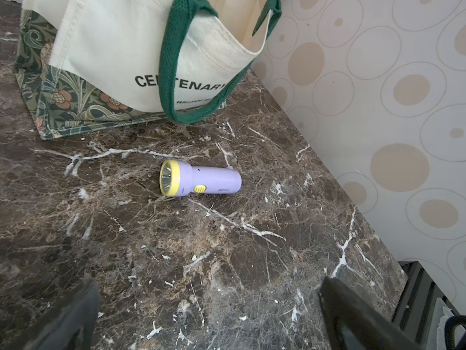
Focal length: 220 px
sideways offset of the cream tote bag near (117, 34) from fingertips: 3.3 in to the left
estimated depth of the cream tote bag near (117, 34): 8.1 in
